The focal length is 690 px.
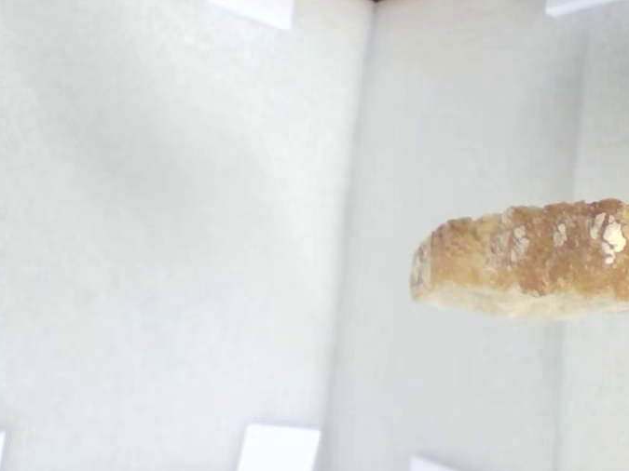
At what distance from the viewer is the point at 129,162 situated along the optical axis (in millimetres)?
529

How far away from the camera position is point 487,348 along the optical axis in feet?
1.687

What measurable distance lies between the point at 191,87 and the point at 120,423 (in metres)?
0.272

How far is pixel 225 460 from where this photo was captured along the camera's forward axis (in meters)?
0.580

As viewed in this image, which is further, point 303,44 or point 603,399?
point 303,44

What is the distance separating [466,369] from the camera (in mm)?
527

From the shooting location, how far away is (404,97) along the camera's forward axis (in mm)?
614

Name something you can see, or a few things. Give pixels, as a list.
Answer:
- bread (602, 257)

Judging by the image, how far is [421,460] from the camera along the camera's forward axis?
21.24 inches

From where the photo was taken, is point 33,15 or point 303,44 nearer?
point 33,15

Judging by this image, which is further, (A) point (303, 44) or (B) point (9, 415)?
(A) point (303, 44)

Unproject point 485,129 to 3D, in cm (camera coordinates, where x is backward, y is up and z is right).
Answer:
(-54.3, 8.1, 13.1)

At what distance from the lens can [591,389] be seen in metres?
0.452

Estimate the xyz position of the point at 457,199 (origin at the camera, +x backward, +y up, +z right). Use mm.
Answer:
(-556, 28, 113)

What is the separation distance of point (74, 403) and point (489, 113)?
15.12 inches

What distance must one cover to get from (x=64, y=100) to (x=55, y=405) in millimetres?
222

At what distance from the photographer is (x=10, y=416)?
0.478m

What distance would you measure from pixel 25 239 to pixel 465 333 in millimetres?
331
